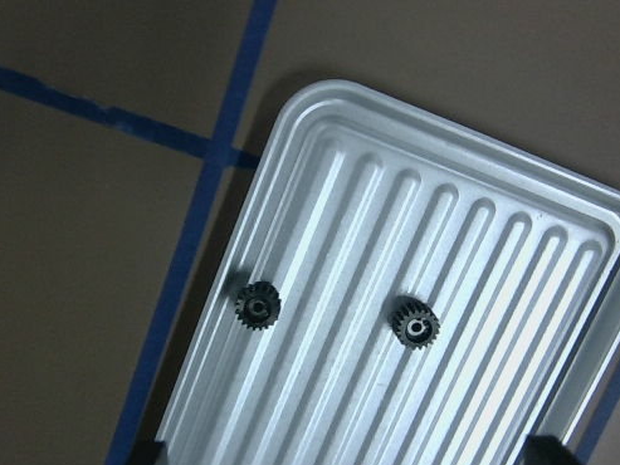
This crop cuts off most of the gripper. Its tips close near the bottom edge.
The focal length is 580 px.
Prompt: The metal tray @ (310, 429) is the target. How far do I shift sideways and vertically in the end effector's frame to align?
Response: 0.3 inches left / 1.7 inches down

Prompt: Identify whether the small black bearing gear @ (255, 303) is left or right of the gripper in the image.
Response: left

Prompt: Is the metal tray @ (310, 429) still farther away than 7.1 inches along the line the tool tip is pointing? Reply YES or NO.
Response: NO

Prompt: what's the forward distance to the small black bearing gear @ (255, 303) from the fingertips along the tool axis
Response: about 3.9 inches

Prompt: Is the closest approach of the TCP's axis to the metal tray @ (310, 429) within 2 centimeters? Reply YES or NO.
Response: NO

